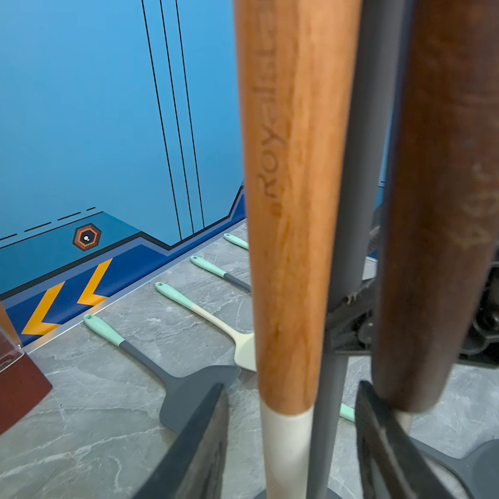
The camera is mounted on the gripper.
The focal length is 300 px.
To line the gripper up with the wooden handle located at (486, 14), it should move 0.023 meters to the right and 0.094 meters up.
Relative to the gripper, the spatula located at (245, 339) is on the left.
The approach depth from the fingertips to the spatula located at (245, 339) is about 0.280 meters.
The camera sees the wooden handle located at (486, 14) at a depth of 0.036 meters.
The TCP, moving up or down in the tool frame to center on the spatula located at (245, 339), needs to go 0.266 meters down.
